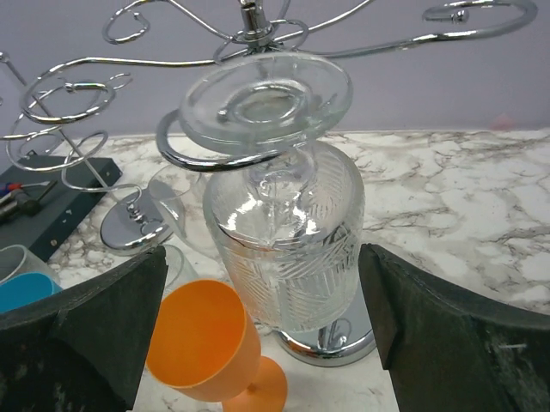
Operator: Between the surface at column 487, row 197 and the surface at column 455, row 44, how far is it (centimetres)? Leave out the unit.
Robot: 23.7
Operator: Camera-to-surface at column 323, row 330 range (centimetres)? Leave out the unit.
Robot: 37.9
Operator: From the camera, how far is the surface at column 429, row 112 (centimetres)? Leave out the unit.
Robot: 59.5
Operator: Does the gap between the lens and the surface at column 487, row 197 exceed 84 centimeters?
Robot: No.
